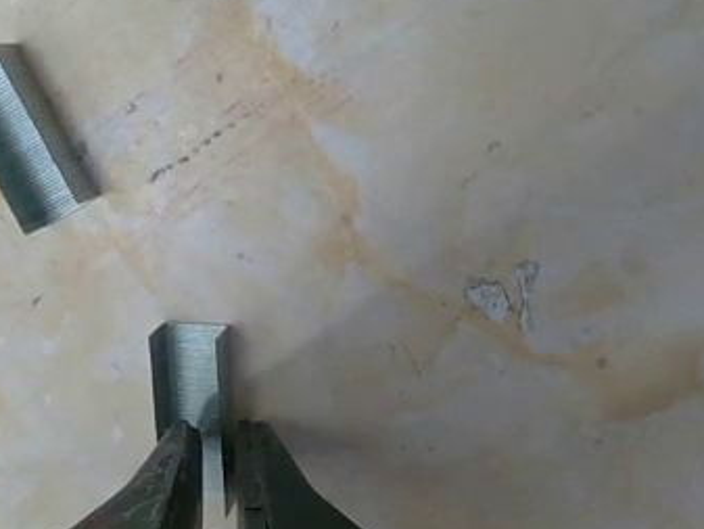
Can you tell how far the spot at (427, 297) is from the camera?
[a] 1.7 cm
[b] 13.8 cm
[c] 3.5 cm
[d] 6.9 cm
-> [b] 13.8 cm
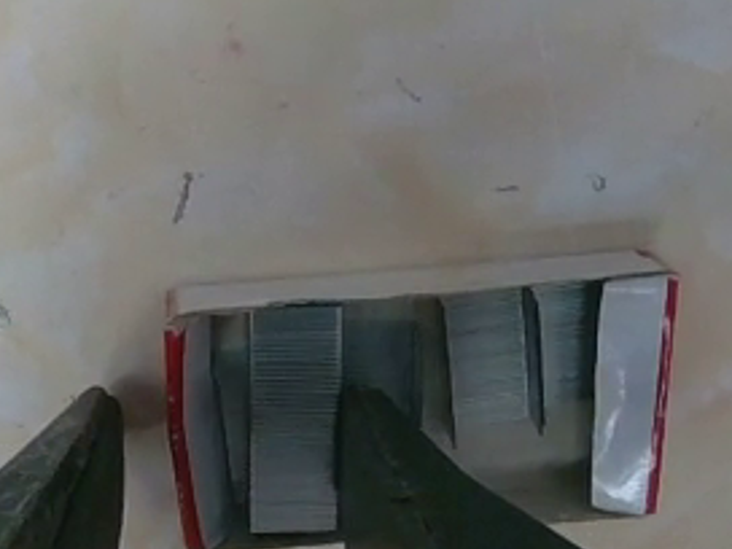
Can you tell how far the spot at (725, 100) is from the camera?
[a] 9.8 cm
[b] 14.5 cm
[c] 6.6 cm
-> [b] 14.5 cm
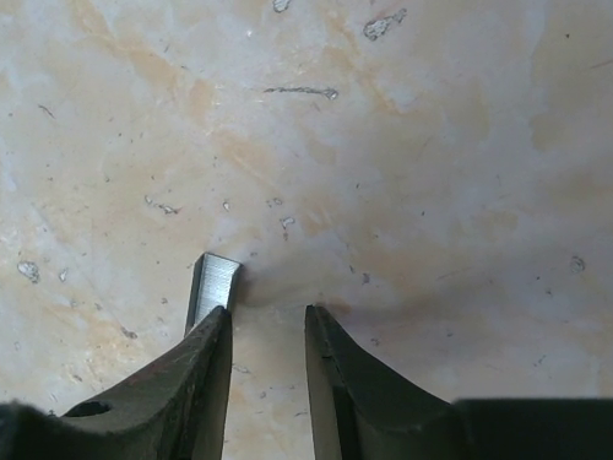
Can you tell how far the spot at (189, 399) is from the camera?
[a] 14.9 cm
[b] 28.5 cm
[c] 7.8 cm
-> [c] 7.8 cm
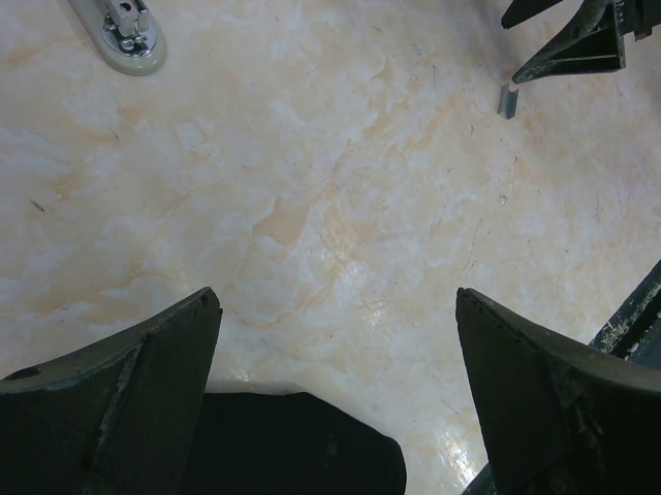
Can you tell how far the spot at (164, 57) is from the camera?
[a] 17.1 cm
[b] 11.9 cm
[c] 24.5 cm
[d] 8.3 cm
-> [c] 24.5 cm
